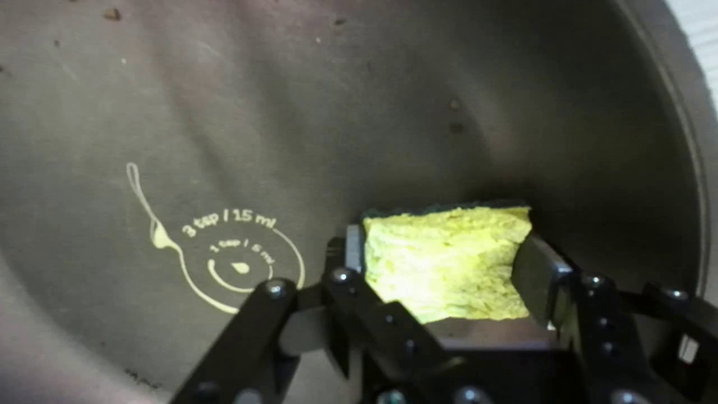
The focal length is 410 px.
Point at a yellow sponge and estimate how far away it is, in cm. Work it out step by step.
Pixel: (443, 240)
Endpoints: (446, 210), (452, 317)
Apparent size = √((452 − 446)² + (317 − 210)²) = 107 px
Actual size ≈ 4.2 cm
Distance from the camera = focal length × actual size / apparent size = 410 × 4.2 / 107 = 16.1 cm
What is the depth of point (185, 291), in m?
0.197
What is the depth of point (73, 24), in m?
0.139
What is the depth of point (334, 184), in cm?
16.4
